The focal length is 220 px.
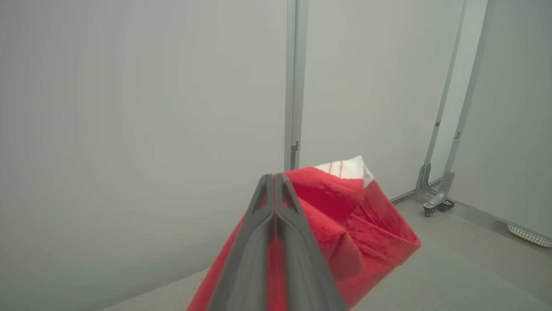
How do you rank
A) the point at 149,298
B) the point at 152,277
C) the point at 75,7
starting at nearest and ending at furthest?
the point at 149,298 → the point at 75,7 → the point at 152,277

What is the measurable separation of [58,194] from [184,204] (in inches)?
10.42

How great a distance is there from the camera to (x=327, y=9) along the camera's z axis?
2.095 ft

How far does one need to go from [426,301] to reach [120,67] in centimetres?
69.2

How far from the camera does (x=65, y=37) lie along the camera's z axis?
38.6 centimetres

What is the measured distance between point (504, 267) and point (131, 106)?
1348 mm

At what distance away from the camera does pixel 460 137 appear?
1.081 metres

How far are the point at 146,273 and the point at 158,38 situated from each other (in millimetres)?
600

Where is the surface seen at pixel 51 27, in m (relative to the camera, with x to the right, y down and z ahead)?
(-0.400, -0.229, 0.372)

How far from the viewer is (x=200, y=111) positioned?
1.794 feet

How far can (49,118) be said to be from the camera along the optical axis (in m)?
0.403

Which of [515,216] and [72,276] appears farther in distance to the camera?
[515,216]

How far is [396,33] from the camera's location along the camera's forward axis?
2.673 ft

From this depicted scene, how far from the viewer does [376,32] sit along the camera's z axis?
763mm

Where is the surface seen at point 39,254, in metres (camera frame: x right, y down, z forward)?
(-0.523, 0.218, 0.444)

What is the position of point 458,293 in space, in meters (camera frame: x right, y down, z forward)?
(0.297, 0.224, 0.327)

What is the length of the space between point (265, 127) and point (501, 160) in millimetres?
1114

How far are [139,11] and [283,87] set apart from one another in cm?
37.3

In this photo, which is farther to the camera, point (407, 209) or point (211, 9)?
point (407, 209)

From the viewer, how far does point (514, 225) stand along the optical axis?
92.9 centimetres

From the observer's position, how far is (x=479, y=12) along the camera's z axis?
37.62 inches

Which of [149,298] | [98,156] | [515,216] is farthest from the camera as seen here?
[515,216]

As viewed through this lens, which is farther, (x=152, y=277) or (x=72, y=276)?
(x=152, y=277)
